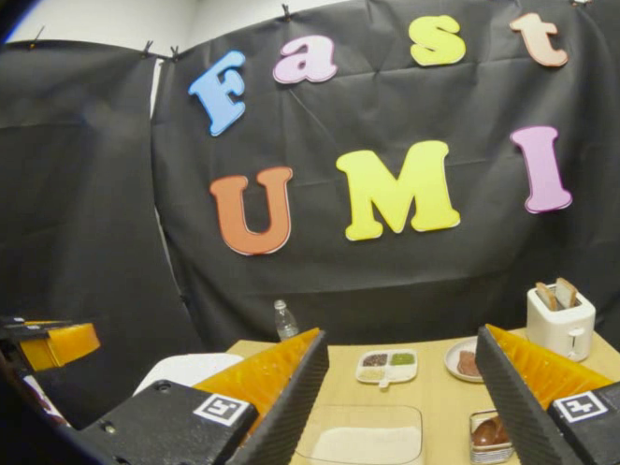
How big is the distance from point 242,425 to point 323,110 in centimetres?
100.5

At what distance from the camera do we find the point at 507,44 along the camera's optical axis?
697 mm

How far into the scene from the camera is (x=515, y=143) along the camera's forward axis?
737mm

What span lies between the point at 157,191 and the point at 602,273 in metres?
1.65

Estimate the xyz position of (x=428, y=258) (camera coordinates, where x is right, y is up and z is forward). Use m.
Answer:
(0.356, -0.094, 0.856)

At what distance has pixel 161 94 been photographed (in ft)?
3.11

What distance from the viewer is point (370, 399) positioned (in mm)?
597

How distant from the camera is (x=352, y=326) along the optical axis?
944 millimetres

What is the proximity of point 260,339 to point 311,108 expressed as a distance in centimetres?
95.9

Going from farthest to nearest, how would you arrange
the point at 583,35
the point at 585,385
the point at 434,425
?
the point at 583,35 > the point at 434,425 > the point at 585,385

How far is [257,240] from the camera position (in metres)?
1.03

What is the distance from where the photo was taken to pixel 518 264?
763 mm

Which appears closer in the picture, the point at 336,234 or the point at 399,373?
the point at 399,373

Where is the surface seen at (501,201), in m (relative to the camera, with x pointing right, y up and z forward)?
(0.571, 0.104, 0.767)

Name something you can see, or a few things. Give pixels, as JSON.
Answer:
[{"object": "rice box", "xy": [367, 444]}]

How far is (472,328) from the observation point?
821 millimetres

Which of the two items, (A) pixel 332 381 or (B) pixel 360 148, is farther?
(B) pixel 360 148

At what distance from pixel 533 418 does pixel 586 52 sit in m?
1.34
